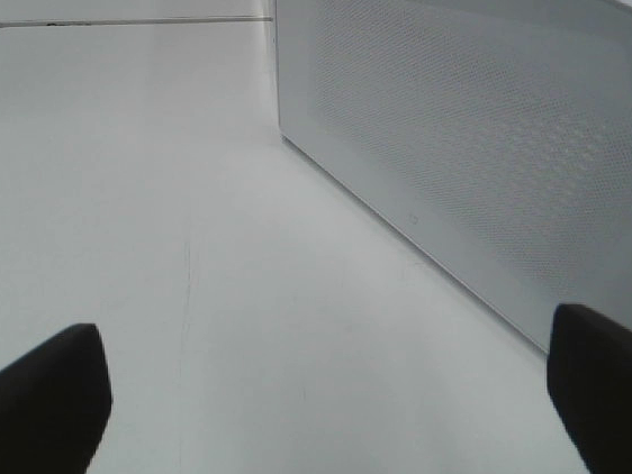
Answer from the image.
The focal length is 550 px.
Q: Is the microwave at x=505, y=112 to the gripper's left or to its right?
A) left
B) right
A: B) right
Q: How far forward must the end effector still travel before its fingertips draw even with the microwave?
A) 34.0 cm
B) 21.7 cm
C) 13.8 cm
A: B) 21.7 cm
